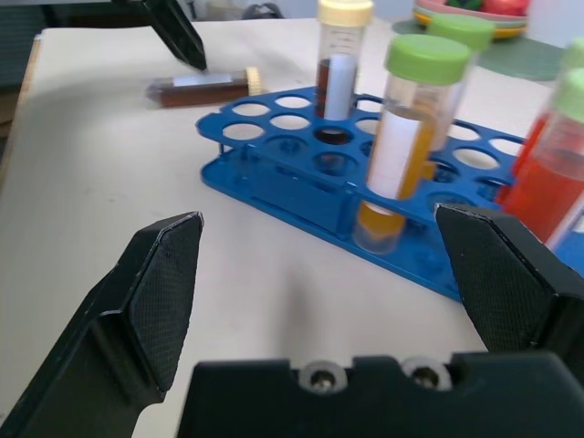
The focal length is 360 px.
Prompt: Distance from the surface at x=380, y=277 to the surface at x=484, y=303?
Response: 13.1 centimetres

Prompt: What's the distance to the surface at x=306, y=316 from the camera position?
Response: 18.6 centimetres

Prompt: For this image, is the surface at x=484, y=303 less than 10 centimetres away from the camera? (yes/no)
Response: yes

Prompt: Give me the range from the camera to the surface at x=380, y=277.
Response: 20.9 centimetres

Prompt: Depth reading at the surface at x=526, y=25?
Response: 63.3 centimetres

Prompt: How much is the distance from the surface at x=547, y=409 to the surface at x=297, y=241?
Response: 18.8 centimetres

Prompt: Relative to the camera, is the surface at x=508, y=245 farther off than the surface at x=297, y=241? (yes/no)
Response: no

